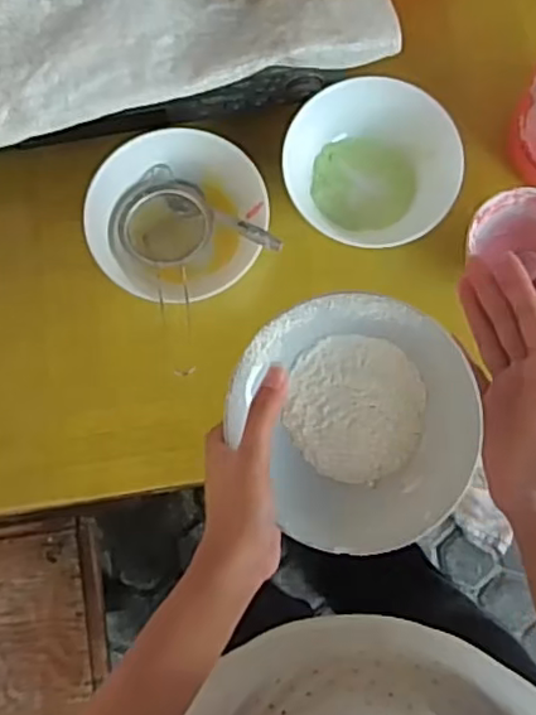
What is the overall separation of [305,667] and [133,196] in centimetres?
39.8

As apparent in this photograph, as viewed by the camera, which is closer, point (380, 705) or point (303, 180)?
point (380, 705)

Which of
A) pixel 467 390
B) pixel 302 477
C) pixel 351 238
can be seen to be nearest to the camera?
pixel 467 390

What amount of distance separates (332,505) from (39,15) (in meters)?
0.402

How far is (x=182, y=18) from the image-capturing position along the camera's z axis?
1.840 feet

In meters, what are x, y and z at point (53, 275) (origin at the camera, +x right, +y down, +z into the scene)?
(-0.184, -0.071, 0.673)

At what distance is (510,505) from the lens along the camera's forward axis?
0.438 m

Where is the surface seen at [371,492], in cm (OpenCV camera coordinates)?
(6.0, 7.7, 44.0)

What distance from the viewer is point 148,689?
40.7 centimetres

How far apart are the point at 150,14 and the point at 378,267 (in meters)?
0.277

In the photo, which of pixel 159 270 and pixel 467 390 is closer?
pixel 467 390

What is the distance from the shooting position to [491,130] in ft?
2.149

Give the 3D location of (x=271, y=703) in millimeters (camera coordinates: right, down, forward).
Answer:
(3, 199, 448)

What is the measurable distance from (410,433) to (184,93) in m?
0.297

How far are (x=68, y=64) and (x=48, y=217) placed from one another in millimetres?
166

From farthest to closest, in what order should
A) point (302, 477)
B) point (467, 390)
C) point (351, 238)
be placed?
point (351, 238) → point (302, 477) → point (467, 390)

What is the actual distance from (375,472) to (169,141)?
1.121 ft

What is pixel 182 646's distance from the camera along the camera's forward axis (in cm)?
41.1

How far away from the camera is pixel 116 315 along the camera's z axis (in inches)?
26.25

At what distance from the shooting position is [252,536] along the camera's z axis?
416mm

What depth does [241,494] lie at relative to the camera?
0.413 m

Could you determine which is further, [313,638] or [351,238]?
[351,238]

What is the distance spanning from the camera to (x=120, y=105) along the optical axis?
1.810 feet
